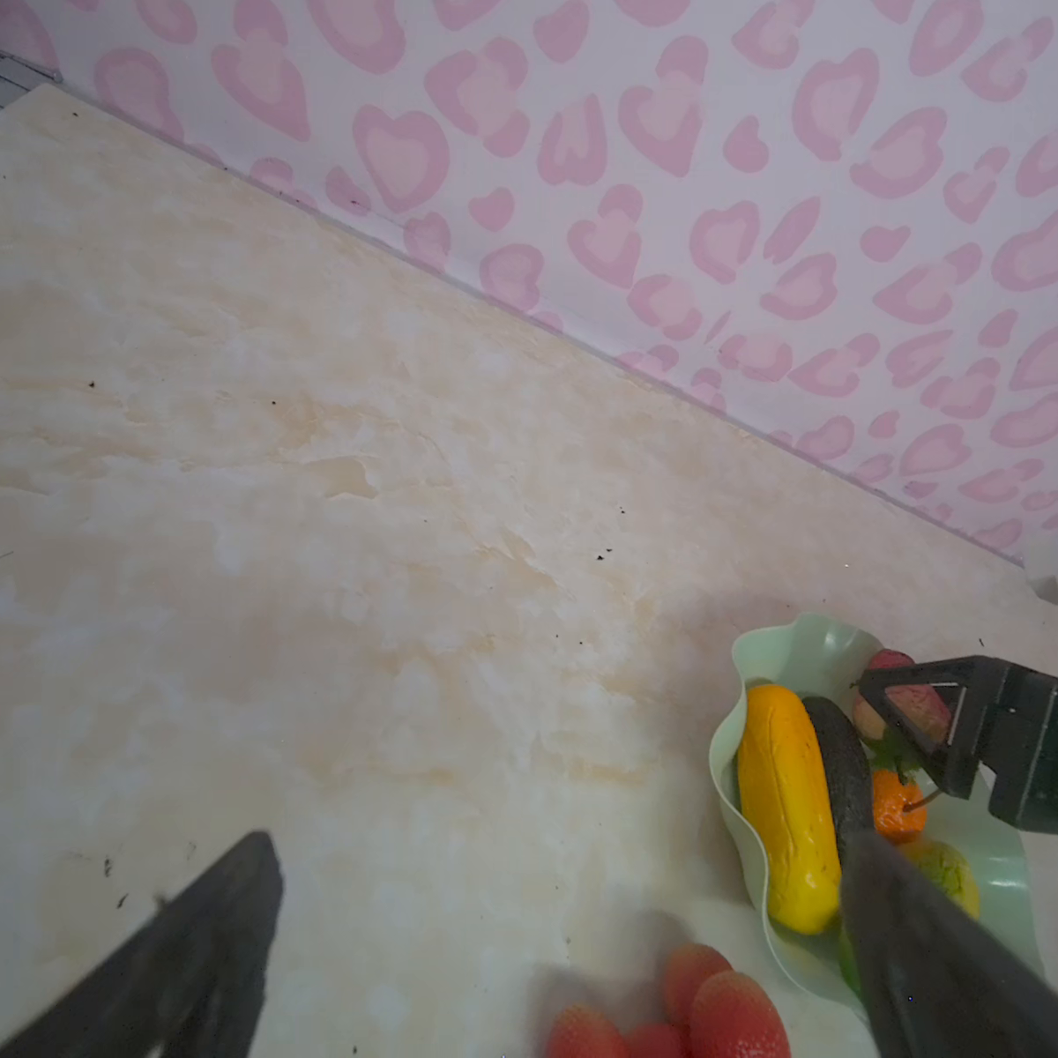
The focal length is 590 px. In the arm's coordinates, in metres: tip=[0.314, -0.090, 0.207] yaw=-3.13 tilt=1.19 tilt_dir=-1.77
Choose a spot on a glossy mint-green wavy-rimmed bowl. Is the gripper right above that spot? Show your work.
Glossy mint-green wavy-rimmed bowl: at (809, 655)
Going straight down, the gripper lands at: (315, 970)
Error right in the image ≈ 0.268 m
Error up in the image ≈ 0.164 m
Image right, in the arm's axes = (cos(yaw), sin(yaw)) = (cos(-3.13), sin(-3.13)) = (-1.000, -0.012)
Image up, in the arm's axes = (-sin(yaw), cos(yaw)) = (0.012, -1.000)
Move = error right × image right + error up × image up = 0.268 × (-1.000, -0.012) + 0.164 × (0.012, -1.000) = (-0.266, -0.167) m
New position = tip + move = (0.314, -0.090) + (-0.266, -0.167) = (0.048, -0.257) m
Length of the move = √((-0.266)² + (-0.167)²) = 0.314 m
Lined up (within 0.02 m)? 0.314 ≥ 0.02, so no
